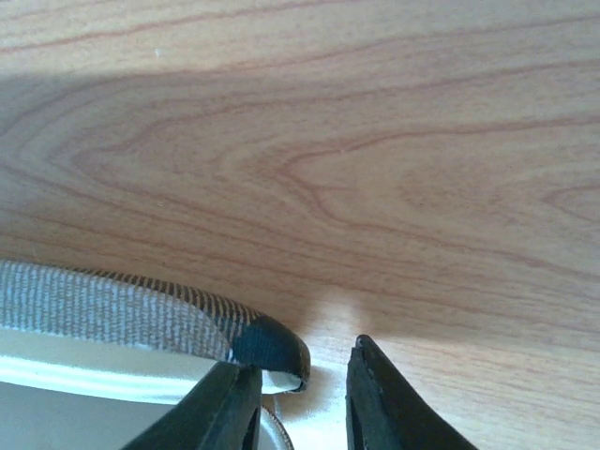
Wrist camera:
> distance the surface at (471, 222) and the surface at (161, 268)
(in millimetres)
Roughly 90 millimetres.
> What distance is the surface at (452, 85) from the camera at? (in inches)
Its depth is about 3.5 inches.
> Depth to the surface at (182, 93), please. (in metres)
0.103 metres, roughly.
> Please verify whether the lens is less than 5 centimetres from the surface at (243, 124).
No.
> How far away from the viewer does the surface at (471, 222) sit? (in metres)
Depth: 0.094 metres.
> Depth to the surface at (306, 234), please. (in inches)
Close to 4.1 inches.
